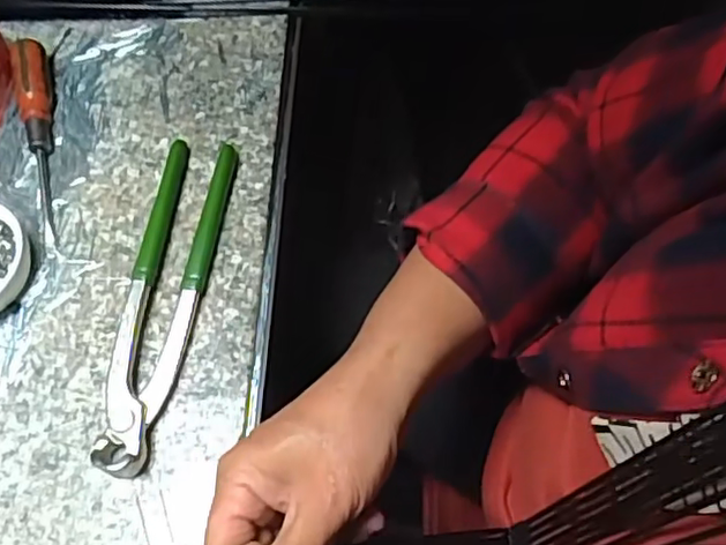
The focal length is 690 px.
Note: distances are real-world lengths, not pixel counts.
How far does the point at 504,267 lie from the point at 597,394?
83 millimetres

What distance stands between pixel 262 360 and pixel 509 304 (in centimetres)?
13.6

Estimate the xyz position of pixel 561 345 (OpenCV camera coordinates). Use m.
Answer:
(0.093, 0.034, 0.324)

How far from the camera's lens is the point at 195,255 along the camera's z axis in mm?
388

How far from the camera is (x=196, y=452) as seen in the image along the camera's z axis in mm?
350

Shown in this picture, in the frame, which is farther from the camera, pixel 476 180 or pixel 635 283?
pixel 476 180

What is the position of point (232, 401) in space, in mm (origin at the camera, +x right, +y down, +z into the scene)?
(-69, 68, 363)

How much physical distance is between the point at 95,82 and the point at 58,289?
15.5 centimetres

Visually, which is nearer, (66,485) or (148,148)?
(66,485)

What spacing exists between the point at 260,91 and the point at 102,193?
0.12 m

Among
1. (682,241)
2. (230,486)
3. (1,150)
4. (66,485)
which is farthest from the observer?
(1,150)

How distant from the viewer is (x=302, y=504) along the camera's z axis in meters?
0.29

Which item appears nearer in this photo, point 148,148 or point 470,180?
point 470,180

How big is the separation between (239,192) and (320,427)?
18.2 centimetres

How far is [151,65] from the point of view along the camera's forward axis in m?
0.47

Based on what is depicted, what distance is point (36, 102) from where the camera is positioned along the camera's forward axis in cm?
43.7

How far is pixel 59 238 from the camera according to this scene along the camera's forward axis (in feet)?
1.35

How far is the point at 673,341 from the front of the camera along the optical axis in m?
0.26

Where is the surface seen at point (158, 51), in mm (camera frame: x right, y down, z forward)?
(-141, -152, 477)

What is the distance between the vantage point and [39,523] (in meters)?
0.34

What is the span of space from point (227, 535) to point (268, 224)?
0.18 m

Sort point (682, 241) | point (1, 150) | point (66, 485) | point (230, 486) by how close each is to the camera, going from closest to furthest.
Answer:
1. point (682, 241)
2. point (230, 486)
3. point (66, 485)
4. point (1, 150)

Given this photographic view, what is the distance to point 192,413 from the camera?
1.177 feet
